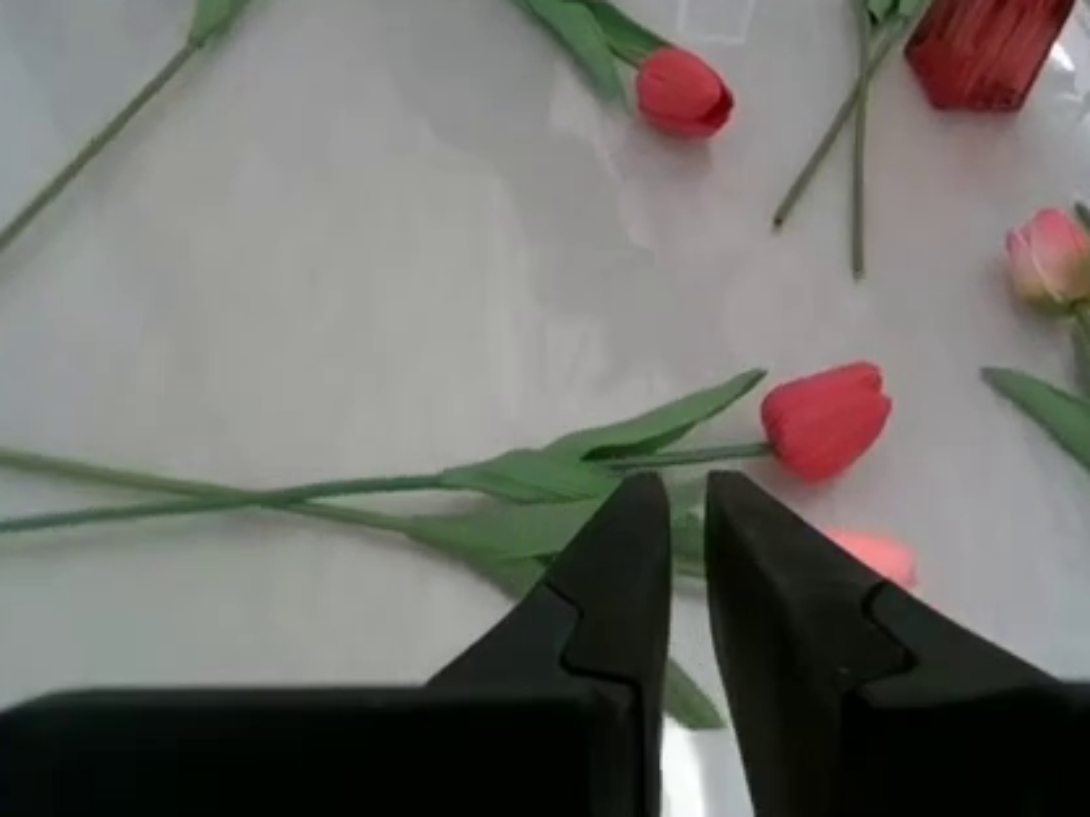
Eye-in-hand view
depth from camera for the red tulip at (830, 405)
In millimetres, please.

284 mm

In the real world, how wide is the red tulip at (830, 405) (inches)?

1.7 in

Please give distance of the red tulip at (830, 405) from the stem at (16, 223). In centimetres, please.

31.5 cm

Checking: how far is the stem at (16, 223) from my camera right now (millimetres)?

324 mm

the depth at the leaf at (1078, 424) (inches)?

12.8 in

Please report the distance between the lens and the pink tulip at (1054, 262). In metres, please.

0.348 m

